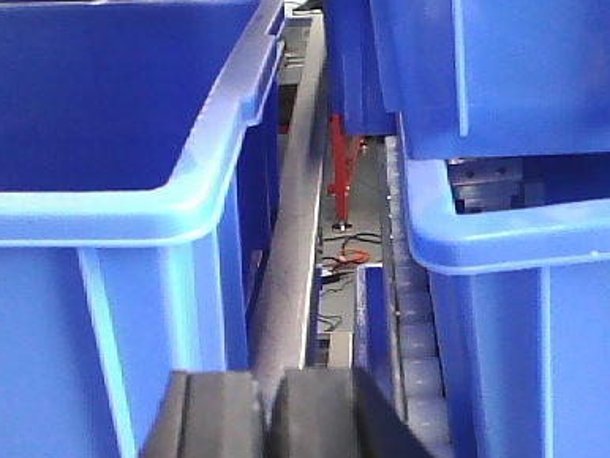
Tell me the distance from the viewpoint to the point at x=549, y=272.
[a] 611 millimetres
[b] 285 millimetres
Answer: b
Tell me the distance from the viewpoint to the point at x=523, y=108.
[a] 152 millimetres
[b] 315 millimetres
Answer: b
Tell me the distance from the viewpoint to the point at x=580, y=322.
[a] 298 millimetres
[b] 167 millimetres
Answer: a
